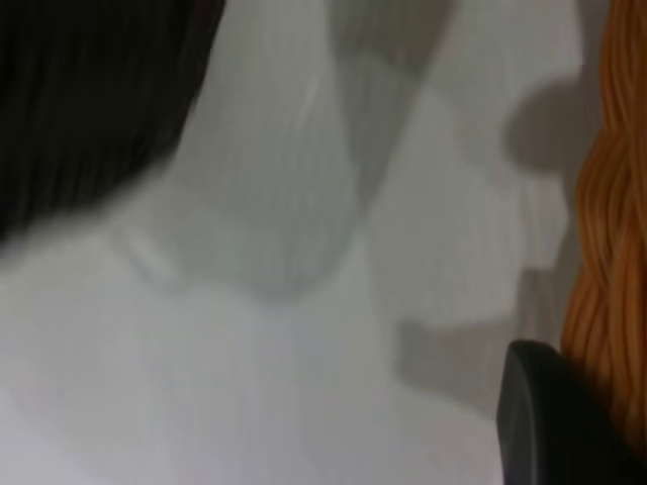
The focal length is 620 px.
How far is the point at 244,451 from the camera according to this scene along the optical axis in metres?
0.236

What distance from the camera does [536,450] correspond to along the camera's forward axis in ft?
0.292

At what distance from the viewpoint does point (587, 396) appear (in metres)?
0.106

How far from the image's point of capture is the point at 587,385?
0.361ft

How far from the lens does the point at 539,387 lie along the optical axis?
0.108 metres

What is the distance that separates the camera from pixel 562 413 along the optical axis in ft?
0.326

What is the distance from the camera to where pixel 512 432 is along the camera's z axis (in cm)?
11.7

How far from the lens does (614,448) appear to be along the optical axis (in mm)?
90
